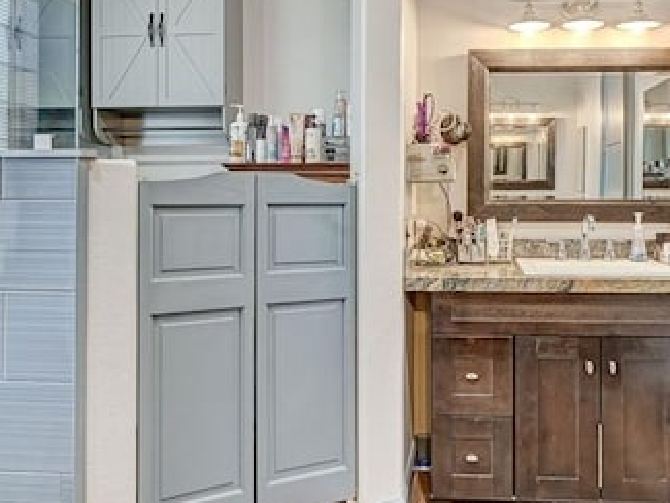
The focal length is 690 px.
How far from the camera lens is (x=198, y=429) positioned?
2379 mm

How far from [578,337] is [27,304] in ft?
6.10

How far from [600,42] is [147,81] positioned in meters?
2.10

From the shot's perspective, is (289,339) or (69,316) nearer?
(69,316)

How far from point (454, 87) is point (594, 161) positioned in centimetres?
76

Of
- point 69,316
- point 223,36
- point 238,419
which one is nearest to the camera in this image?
point 69,316

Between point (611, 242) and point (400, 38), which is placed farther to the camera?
point (611, 242)

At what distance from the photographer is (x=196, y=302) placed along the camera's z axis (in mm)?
2333

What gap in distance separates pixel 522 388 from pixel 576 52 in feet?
5.20

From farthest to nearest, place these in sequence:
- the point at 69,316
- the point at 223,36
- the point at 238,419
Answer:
1. the point at 223,36
2. the point at 238,419
3. the point at 69,316

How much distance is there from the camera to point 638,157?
121 inches

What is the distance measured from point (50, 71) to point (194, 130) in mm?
1084

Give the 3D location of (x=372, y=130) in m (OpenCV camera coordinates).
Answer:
(0.14, -0.44, 2.49)

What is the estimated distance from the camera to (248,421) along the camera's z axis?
2454 millimetres

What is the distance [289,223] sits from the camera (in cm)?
247

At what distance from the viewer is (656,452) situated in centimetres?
256

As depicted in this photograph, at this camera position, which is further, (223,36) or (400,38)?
(223,36)

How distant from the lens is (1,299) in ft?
6.78

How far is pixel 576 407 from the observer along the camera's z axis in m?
2.61

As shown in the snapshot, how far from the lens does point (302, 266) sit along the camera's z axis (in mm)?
2495

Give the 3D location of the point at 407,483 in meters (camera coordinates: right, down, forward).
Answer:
(0.31, 0.94, 2.91)

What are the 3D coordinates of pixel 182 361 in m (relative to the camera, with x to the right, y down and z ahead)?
(-0.48, 0.34, 2.34)

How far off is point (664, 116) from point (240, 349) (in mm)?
2189
